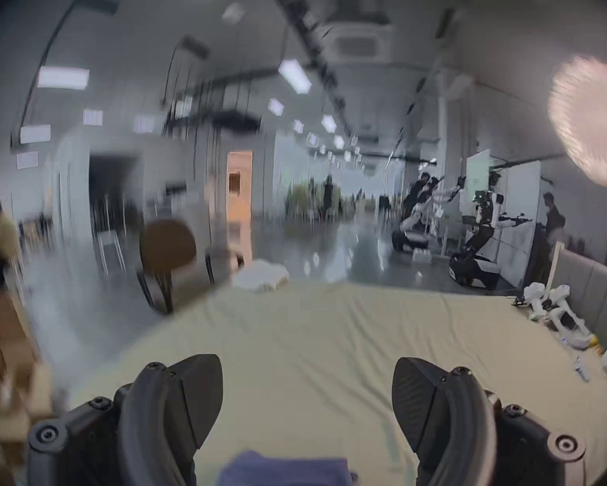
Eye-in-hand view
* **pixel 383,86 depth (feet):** 19.2
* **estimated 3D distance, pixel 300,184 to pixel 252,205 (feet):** 5.8
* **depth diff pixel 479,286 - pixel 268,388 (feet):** 5.8
